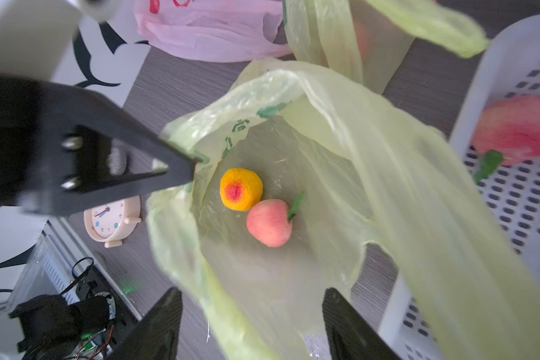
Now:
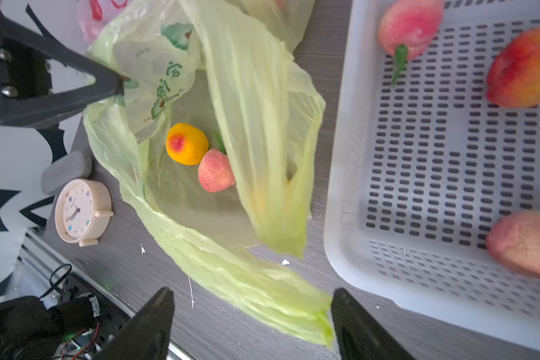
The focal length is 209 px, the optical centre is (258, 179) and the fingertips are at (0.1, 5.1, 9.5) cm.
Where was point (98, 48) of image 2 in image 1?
[180, 134]
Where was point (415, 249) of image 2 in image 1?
out of view
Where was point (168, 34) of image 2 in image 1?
[262, 113]
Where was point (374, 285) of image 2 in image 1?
out of view
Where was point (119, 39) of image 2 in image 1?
[211, 132]
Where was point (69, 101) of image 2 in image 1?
[134, 190]
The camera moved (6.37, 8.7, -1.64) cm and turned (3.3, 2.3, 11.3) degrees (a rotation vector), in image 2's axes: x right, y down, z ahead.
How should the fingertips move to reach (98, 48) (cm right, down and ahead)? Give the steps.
In image 1: (180, 134)
Lens distortion: small
With the camera's turn undone = (180, 134) rotated by (-3.3, -2.3, -11.3) degrees = (165, 163)
Parallax in y = 163 − 48 = 115 px
Pixels from centre = 163 − 179 = -16 px
Depth = (focal length × move down − pixels from centre × move ahead) ÷ parallax = (209 × 8.7 − (-16) × (-1.64)) ÷ 115 = (1818.3 − 26.24) ÷ 115 = 1792.06 ÷ 115 = 15.6 cm
Right of the camera ≈ -11.9 cm
Down from the camera ≈ -9.1 cm
From the fingertips = (right, down, depth) − fingertips = (-11.9, -9.1, 15.6) − (0.1, 5.1, 9.5) = (-12.0, -14.2, 6.1) cm
Would the fingertips close on that exact spot? no
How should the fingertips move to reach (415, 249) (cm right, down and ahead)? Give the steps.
In image 1: out of view, so can't triangulate
Depth ≈ 24.4 cm
Right of the camera ≈ 18.4 cm
Down from the camera ≈ 7.7 cm
From the fingertips = (right, down, depth) − fingertips = (18.4, 7.7, 24.4) − (0.1, 5.1, 9.5) = (18.3, 2.6, 14.9) cm
Would the fingertips close on that exact spot? no
